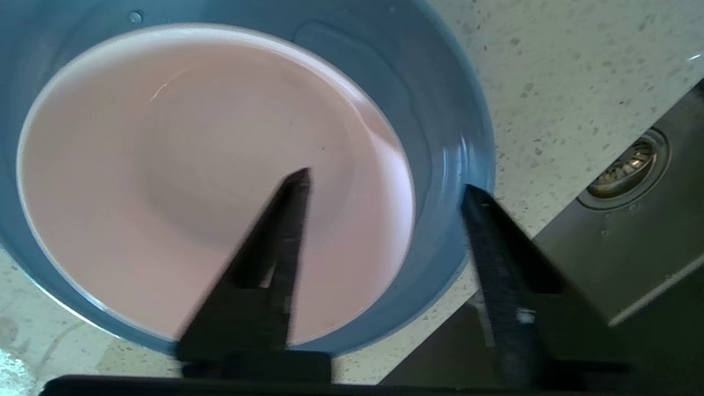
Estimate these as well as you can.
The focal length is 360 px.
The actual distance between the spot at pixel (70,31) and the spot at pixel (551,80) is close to 20.4 centimetres.
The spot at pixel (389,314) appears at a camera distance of 19.7 centimetres.
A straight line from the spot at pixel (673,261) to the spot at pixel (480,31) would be 64.0 centimetres long.
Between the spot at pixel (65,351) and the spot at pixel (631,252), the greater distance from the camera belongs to the spot at pixel (631,252).
